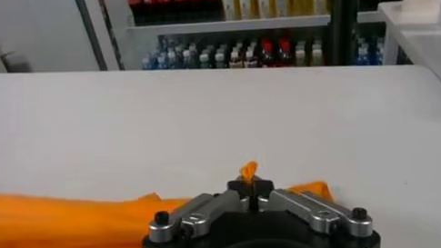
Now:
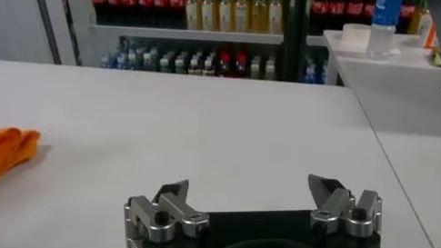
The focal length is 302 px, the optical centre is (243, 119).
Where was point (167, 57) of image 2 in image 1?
[207, 52]
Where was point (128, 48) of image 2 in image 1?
[167, 47]
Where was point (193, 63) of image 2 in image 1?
[233, 55]
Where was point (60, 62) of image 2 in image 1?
[106, 67]
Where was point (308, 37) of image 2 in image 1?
[359, 14]
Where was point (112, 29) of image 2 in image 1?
[150, 29]
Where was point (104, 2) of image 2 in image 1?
[140, 2]
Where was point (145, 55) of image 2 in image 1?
[184, 53]
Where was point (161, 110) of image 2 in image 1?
[205, 114]
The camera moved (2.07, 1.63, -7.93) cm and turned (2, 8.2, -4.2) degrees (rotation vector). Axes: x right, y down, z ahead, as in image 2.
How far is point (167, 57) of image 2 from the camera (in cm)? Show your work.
In image 1: (207, 52)
Lens distortion: small
Corrected for the turn = (207, 52) rotated by (-2, -8.2, 4.2) degrees = (167, 57)
Disparity in x = 167 - 167 = 0 px, too small to triangulate
Estimated depth ≈ 145.0 cm
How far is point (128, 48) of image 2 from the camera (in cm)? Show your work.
In image 1: (167, 47)
Lens distortion: small
Corrected for the turn = (167, 47) rotated by (-2, -8.2, 4.2) degrees = (125, 48)
Disparity in x = 125 - 128 = -3 px, too small to triangulate
Estimated depth ≈ 164.3 cm
